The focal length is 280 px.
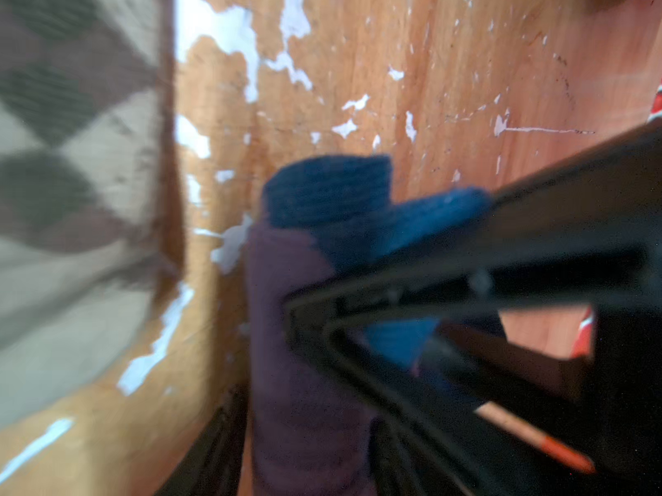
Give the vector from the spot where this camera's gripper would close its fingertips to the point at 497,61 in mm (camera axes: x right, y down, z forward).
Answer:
(92, -136, 49)

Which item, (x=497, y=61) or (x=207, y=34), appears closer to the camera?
(x=207, y=34)

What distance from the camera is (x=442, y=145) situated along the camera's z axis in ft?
0.436

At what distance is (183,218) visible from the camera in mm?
71

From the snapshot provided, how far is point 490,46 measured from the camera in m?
0.137

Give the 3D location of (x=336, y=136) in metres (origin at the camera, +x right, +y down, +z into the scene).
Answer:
(0.002, -0.036, 0.095)

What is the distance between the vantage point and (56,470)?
0.218 feet

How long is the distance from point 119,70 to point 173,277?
0.152ft

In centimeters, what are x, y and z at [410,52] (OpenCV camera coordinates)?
(3.0, -7.0, 10.7)

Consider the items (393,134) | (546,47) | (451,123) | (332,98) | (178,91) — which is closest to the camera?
(178,91)

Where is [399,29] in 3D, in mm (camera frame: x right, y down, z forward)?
(24, -74, 100)

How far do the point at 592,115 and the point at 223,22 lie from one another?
31.1 cm

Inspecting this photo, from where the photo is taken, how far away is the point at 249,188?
0.080m

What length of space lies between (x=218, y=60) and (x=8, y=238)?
0.185 ft

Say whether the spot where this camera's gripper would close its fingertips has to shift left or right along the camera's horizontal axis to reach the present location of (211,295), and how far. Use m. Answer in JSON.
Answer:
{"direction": "left", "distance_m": 0.027}

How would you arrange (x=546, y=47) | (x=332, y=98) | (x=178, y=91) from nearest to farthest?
(x=178, y=91), (x=332, y=98), (x=546, y=47)

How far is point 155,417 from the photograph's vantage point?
0.079 m

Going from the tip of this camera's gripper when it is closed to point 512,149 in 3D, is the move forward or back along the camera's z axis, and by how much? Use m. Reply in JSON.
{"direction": "forward", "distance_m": 0.081}

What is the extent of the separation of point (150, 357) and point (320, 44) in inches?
3.92

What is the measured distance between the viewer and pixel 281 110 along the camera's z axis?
8.1 centimetres

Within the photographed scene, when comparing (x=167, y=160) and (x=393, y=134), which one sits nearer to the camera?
(x=167, y=160)

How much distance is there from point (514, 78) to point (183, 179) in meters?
0.179

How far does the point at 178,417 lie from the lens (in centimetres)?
8.4

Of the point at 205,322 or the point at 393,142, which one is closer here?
the point at 205,322

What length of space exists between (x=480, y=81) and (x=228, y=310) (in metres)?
0.151

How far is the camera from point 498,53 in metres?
0.143

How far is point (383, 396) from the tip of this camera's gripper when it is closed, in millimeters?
43
